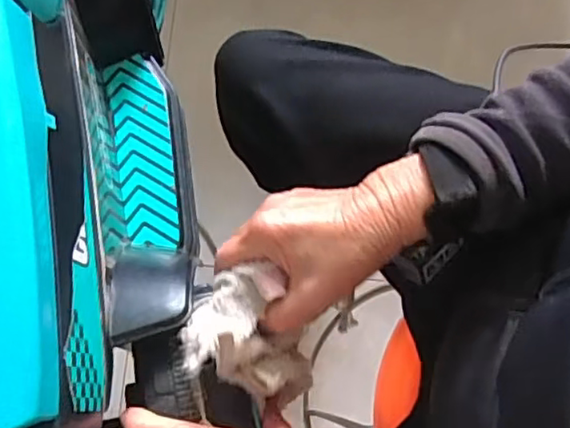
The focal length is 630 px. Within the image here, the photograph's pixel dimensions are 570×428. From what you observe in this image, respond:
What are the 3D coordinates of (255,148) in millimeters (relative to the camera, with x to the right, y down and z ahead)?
(-25, -56, 534)

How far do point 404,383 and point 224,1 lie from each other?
984mm

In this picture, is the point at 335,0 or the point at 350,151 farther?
the point at 335,0

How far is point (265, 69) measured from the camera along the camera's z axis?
0.509 meters

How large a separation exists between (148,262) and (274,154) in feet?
0.473

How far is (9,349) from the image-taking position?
305 mm

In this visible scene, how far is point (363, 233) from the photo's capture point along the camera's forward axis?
0.359 meters

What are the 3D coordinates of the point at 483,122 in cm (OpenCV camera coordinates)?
(11.5, -5.3, 36.6)

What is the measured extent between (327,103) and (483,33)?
769 millimetres

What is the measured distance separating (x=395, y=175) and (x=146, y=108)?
9.12 inches

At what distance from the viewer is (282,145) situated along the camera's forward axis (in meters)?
0.504

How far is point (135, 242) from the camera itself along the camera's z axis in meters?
0.473

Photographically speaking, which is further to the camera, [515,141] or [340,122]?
[340,122]

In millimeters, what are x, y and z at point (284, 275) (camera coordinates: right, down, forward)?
(0, 37, 375)

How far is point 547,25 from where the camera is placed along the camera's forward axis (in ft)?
3.620

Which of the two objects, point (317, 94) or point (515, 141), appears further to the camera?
point (317, 94)

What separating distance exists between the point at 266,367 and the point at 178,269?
3.95 inches

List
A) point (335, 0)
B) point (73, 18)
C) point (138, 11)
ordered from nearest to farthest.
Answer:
point (73, 18), point (138, 11), point (335, 0)

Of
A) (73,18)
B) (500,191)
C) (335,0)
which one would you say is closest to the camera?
(500,191)

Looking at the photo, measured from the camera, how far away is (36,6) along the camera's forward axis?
39.6cm

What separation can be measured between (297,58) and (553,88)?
0.199m

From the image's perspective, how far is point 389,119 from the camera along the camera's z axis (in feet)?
1.503

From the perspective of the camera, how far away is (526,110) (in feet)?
1.193
